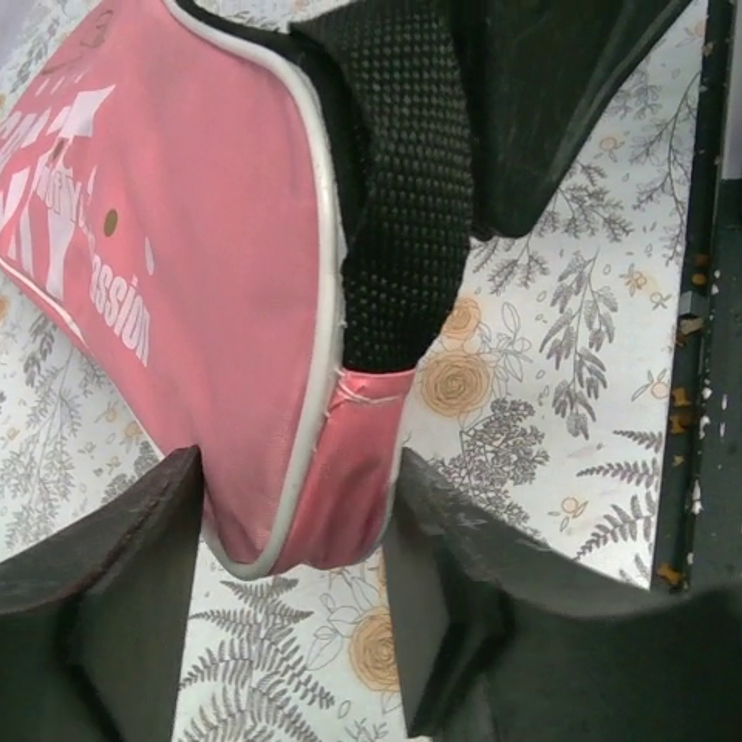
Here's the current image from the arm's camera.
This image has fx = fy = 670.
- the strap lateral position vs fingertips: 1.3 cm right
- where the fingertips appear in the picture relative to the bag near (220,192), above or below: below
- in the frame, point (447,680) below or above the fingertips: below
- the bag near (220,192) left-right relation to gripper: left
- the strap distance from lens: 9.7 cm
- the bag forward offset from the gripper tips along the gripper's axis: 2.7 cm
